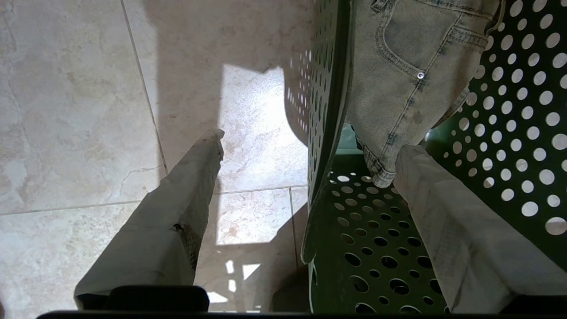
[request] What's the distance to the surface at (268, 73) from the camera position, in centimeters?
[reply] Maybe 45.1 centimeters.
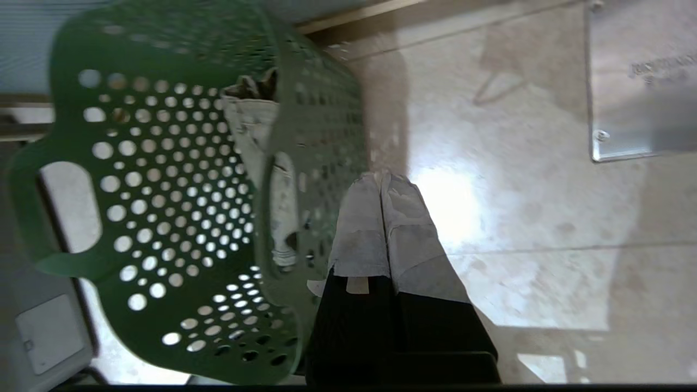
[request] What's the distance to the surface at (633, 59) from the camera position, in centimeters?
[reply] Maybe 44.7 centimeters.
